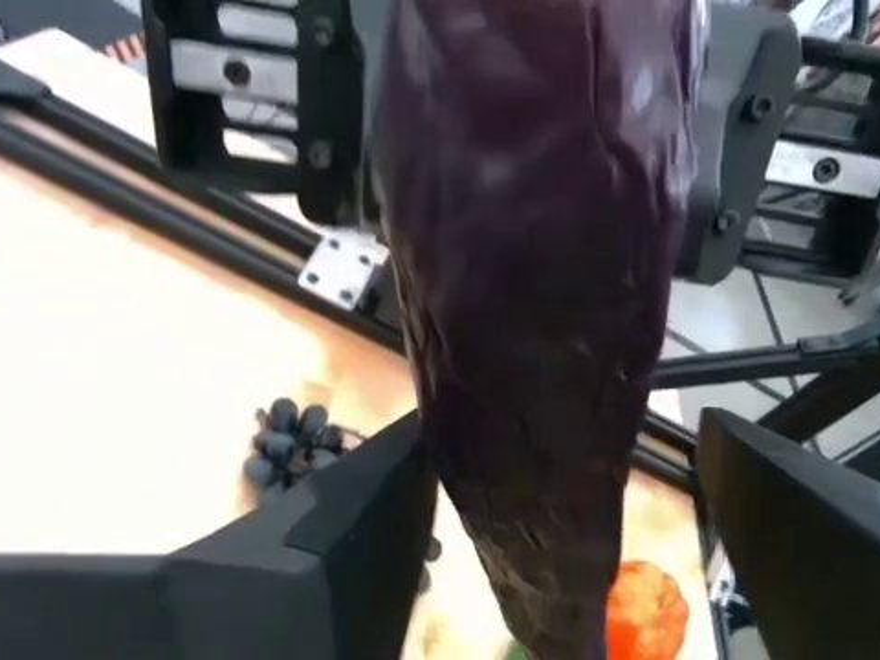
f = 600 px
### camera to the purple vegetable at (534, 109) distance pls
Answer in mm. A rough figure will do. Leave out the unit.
56

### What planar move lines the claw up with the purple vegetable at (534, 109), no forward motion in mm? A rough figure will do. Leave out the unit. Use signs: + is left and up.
[8, 56]

